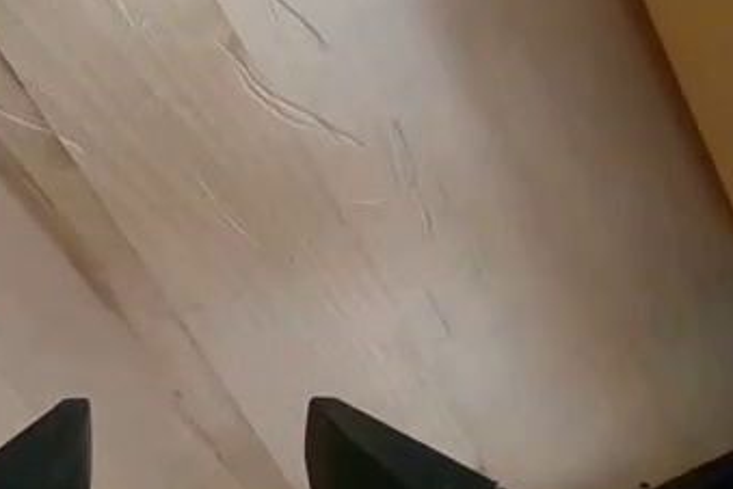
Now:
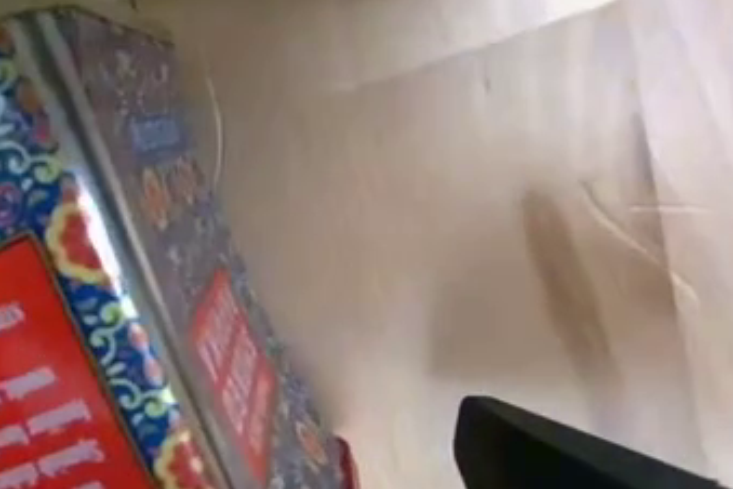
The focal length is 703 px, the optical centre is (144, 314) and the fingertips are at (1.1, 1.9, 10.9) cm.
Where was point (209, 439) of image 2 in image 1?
out of view
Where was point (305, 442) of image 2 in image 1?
out of view
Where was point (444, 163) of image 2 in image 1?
out of view
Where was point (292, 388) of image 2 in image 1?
out of view
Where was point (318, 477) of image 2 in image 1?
out of view
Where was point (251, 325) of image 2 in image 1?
out of view
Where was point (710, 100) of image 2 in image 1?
[28, 27]
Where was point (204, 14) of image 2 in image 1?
out of view
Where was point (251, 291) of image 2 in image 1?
out of view
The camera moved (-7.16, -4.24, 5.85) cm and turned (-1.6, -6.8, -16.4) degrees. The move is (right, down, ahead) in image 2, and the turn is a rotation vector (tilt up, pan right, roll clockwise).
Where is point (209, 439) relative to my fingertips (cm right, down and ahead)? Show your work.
Same point in image 1: out of view, so can't triangulate
Depth by eye ≈ 6.4 cm
Right of the camera = (x - centre x) * depth / focal length = (209 - 144) * 6.4 / 703 = 0.6 cm
Down from the camera = (y - centre y) * depth / focal length = (439 - 314) * 6.4 / 703 = 1.1 cm
From the fingertips = (right, down, depth) - fingertips = (0.6, 1.1, 6.4) - (1.1, 1.9, 10.9) = (-0.5, -0.8, -4.5) cm
Between the fingers? no
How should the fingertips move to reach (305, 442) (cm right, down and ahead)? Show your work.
Same point in image 1: out of view, so can't triangulate
Depth by eye ≈ 9.7 cm
Right of the camera = (x - centre x) * depth / focal length = (305 - 144) * 9.7 / 703 = 2.2 cm
Down from the camera = (y - centre y) * depth / focal length = (442 - 314) * 9.7 / 703 = 1.8 cm
From the fingertips = (right, down, depth) - fingertips = (2.2, 1.8, 9.7) - (1.1, 1.9, 10.9) = (1.1, -0.1, -1.2) cm
Between the fingers? yes
